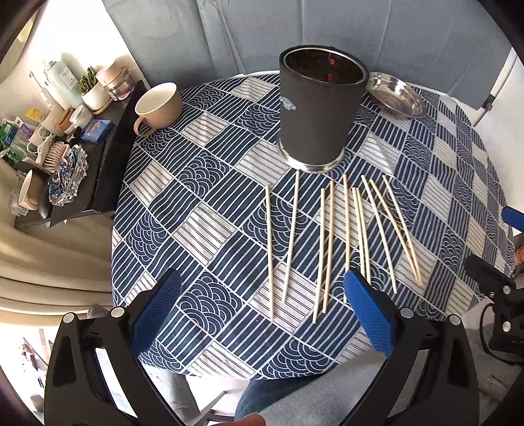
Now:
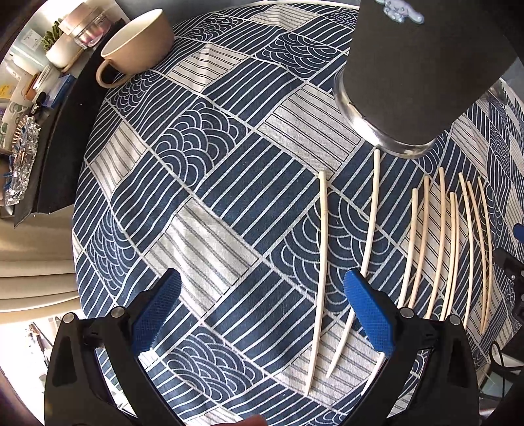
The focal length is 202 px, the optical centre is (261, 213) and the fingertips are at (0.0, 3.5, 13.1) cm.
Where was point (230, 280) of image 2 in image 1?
[222, 241]
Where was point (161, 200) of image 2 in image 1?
[184, 204]
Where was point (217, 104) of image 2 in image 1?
[213, 153]
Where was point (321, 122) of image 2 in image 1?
[268, 160]
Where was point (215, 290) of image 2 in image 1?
[214, 247]
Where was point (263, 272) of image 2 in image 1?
[238, 236]
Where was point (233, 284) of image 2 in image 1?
[223, 242]
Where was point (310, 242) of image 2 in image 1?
[262, 219]
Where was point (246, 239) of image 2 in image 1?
[230, 220]
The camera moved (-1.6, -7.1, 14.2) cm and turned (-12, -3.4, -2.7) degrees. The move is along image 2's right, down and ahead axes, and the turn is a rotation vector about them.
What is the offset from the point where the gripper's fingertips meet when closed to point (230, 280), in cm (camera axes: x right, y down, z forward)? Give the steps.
Same point in image 1: (222, 241)
Lens distortion: small
With the camera's turn undone = (222, 241) rotated by (12, 3.4, 2.7) degrees = (234, 197)
Shift in y = 197 - 280 = -83 px
Pixels from centre = 197 - 213 = -16 px
Depth = (focal length * move down - pixels from centre * move ahead) / shift = (202 * (-7.1) - (-16) * 14.2) / (-83) = (-1434.2 - (-227.2)) / (-83) = -1207 / (-83) = 14.5 cm
Right of the camera ≈ -2.3 cm
Down from the camera ≈ 5.1 cm
From the fingertips = (right, down, depth) - fingertips = (-2.3, 5.1, 14.5) - (0.0, 3.5, 13.1) = (-2.3, 1.6, 1.4) cm
Is that point where the fingertips would close? no
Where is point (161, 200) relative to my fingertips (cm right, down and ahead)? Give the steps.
Same point in image 1: (184, 204)
Lens distortion: small
With the camera's turn undone = (184, 204) rotated by (12, 3.4, 2.7) degrees = (197, 158)
Shift in y = 158 - 200 = -42 px
Pixels from centre = 158 - 213 = -55 px
Depth = (focal length * move down - pixels from centre * move ahead) / shift = (202 * (-7.1) - (-55) * 14.2) / (-42) = (-1434.2 - (-781)) / (-42) = -653.2 / (-42) = 15.6 cm
Right of the camera ≈ -8.5 cm
Down from the camera ≈ -1.1 cm
From the fingertips = (right, down, depth) - fingertips = (-8.5, -1.1, 15.6) - (0.0, 3.5, 13.1) = (-8.5, -4.6, 2.5) cm
Is that point where the fingertips would close? no
